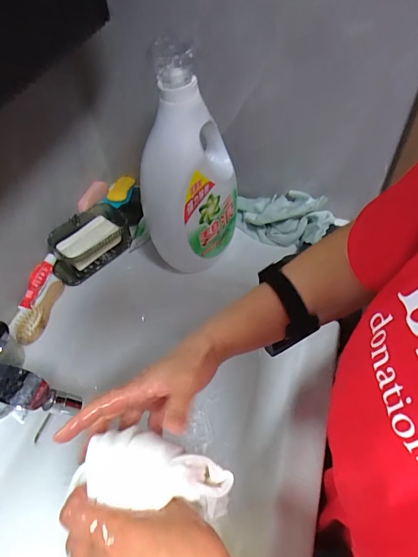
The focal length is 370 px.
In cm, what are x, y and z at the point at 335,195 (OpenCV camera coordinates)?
(22.8, -15.0, 67.5)

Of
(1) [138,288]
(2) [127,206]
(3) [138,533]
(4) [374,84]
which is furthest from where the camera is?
(2) [127,206]

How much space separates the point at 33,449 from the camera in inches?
20.94

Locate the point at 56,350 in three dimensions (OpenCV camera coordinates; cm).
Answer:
(-24.8, 11.7, 60.9)

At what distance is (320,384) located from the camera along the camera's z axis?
523 millimetres

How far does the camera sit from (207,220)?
58.5 cm

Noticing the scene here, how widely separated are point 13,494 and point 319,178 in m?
0.675

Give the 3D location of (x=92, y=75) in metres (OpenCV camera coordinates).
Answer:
(-0.178, -0.311, 0.572)

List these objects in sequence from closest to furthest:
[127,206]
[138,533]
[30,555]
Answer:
[138,533], [30,555], [127,206]

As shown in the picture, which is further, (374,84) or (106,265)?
(106,265)

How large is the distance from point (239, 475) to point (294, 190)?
49.3cm

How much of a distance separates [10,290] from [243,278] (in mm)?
402

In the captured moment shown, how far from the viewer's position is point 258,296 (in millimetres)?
398

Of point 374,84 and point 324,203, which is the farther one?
point 324,203

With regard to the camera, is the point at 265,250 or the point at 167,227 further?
the point at 265,250

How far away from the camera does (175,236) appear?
2.063 ft

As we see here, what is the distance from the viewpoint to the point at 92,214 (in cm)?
71.2

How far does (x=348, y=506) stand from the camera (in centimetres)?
25.1

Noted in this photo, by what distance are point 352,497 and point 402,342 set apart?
0.110 metres

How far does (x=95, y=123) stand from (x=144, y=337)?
1.370 feet

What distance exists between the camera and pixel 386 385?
0.732 ft

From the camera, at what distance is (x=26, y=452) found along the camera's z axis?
52.8 cm

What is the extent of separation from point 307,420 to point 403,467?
309 mm
